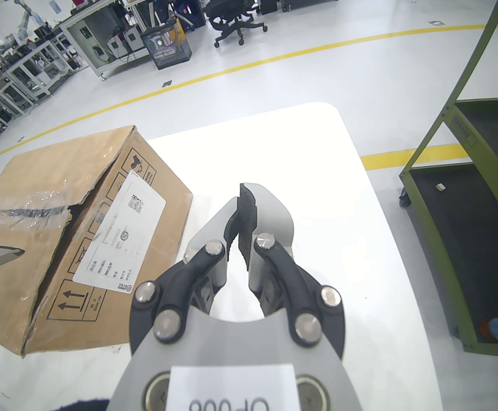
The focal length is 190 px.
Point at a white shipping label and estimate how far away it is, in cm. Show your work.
Pixel: (120, 241)
Endpoints: (100, 287), (150, 186)
Apparent size = √((150 - 100)² + (287 - 186)²) = 113 px
True size ≈ 13.1 cm
Distance from the camera = focal length × true size / apparent size = 190 × 13.1 / 113 = 22.0 cm
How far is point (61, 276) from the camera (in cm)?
15.5
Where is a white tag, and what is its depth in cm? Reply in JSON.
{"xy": [229, 389], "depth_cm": 4.6}
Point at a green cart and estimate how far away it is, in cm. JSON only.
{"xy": [432, 249], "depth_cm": 60.2}
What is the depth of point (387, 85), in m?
1.23
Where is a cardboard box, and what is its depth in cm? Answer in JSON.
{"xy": [47, 202], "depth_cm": 19.4}
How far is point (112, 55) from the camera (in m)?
2.66
